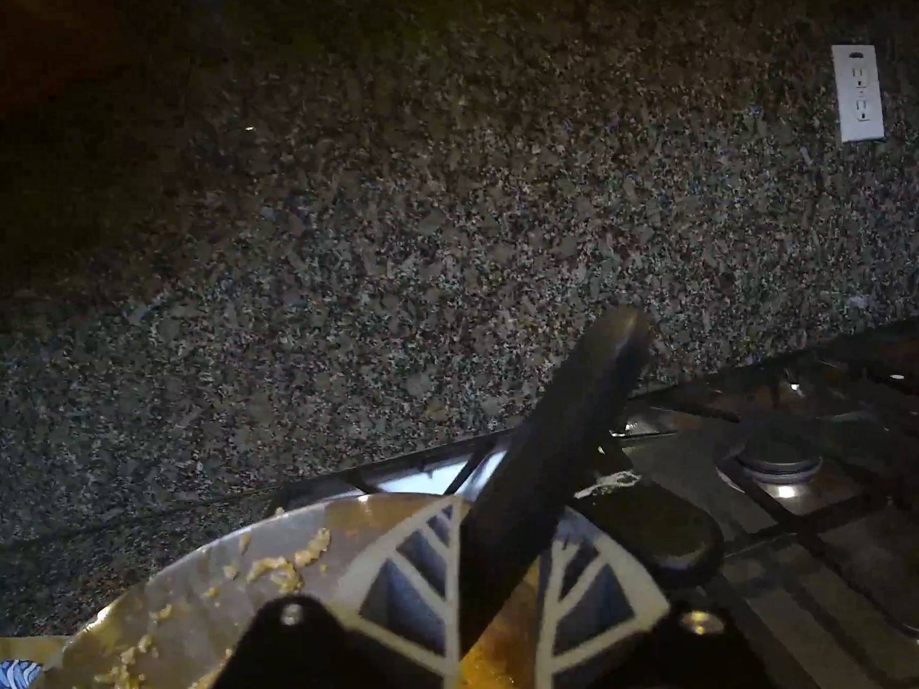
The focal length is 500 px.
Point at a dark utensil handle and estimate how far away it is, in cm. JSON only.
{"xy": [509, 525], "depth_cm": 10.8}
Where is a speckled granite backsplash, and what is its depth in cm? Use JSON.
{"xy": [325, 236], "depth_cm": 48.1}
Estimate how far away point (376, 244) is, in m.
0.491
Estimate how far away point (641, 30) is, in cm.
46.1
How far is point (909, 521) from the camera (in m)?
0.280
